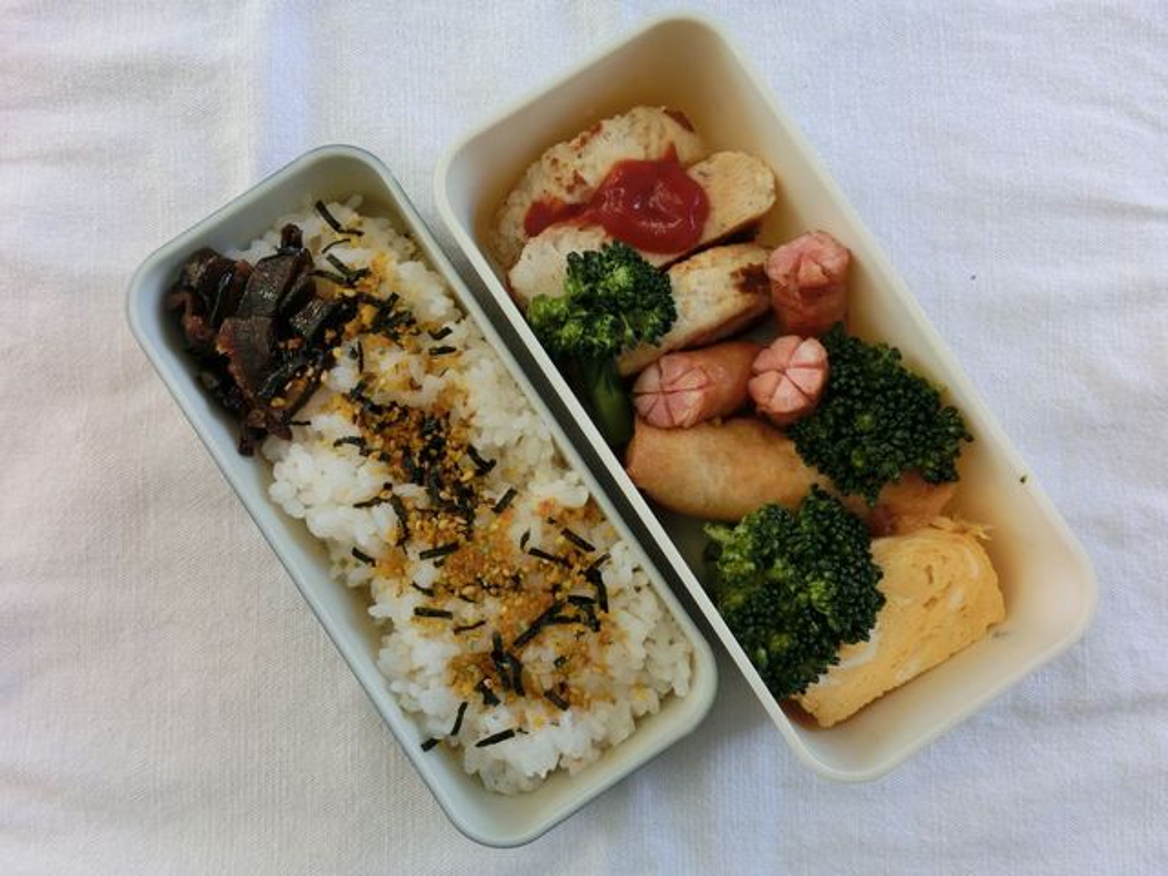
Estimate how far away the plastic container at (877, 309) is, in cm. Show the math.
Endpoints: (559, 82), (979, 710)
Physical size ≈ 21.0 cm
Size in pixels = √((979 − 559)² + (710 − 82)²) = 756 px
Focal length ≈ 810 px
Depth = focal length × physical size ÷ size in pixels = 810 × 21.0 ÷ 756 = 22.5 cm
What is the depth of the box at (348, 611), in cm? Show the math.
Endpoints: (229, 202), (617, 784)
Physical size ≈ 19.6 cm
Size in pixels = √((617 − 229)² + (784 − 202)²) = 699 px
Depth = focal length × physical size ÷ size in pixels = 810 × 19.6 ÷ 699 = 22.7 cm
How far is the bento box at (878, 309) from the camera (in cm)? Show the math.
Endpoints: (560, 82), (975, 710)
Physical size ≈ 20.9 cm
Size in pixels = √((975 − 560)² + (710 − 82)²) = 753 px
Depth = focal length × physical size ÷ size in pixels = 810 × 20.9 ÷ 753 = 22.5 cm
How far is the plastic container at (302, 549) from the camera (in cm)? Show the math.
Endpoints: (222, 205), (615, 784)
Physical size ≈ 19.6 cm
Size in pixels = √((615 − 222)² + (784 − 205)²) = 700 px
Depth = focal length × physical size ÷ size in pixels = 810 × 19.6 ÷ 700 = 22.7 cm
